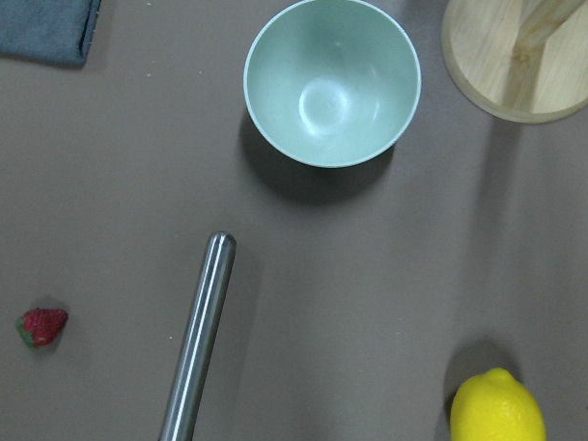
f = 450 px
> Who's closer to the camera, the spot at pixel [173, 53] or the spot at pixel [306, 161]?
the spot at pixel [306, 161]
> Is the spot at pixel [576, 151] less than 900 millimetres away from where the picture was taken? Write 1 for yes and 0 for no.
1
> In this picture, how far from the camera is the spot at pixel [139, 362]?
approximately 382 millimetres
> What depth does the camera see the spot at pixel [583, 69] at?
approximately 375 millimetres
